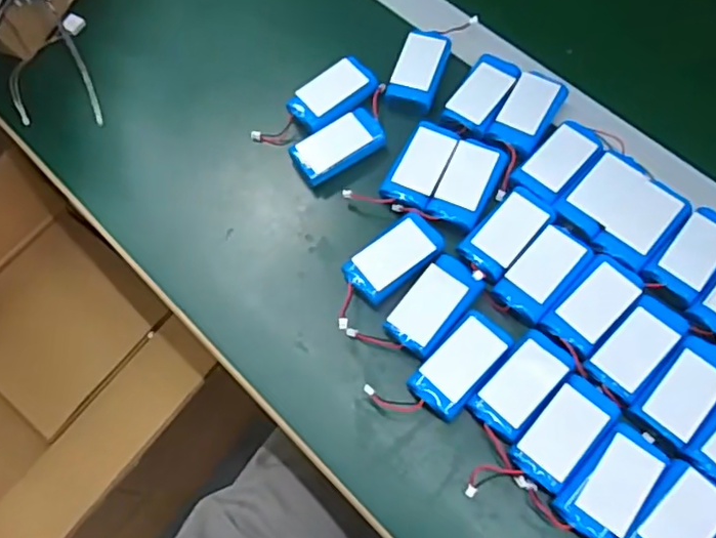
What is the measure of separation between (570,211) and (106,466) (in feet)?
1.54

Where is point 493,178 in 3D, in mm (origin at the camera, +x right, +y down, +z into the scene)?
(97, -64, 444)

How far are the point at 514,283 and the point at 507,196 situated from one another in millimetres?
66

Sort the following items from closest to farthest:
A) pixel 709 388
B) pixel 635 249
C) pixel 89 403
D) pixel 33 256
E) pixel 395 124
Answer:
pixel 709 388 < pixel 635 249 < pixel 395 124 < pixel 89 403 < pixel 33 256

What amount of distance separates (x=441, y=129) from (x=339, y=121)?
7.6cm

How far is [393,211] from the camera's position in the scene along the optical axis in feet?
1.48

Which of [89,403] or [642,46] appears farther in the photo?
[642,46]

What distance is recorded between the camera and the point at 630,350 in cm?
38.7

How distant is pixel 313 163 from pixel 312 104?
1.97 inches

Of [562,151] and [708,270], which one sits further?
[562,151]

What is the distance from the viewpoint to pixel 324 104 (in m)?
0.47

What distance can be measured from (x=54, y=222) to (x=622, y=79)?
2.391 ft

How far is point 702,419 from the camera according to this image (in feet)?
1.22

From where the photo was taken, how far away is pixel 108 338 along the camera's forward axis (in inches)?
27.16

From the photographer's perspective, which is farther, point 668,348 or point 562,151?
point 562,151

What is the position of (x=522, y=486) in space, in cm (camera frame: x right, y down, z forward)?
(9.9, 13.1, 37.4)

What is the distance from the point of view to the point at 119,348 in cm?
68.3

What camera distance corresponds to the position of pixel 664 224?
417 mm

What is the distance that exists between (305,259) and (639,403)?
0.780 ft

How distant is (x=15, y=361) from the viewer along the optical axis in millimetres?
685

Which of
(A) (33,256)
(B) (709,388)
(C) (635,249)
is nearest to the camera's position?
(B) (709,388)

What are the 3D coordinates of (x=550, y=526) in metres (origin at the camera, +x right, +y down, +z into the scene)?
(0.115, 0.154, 0.371)

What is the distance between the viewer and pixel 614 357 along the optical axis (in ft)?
1.27
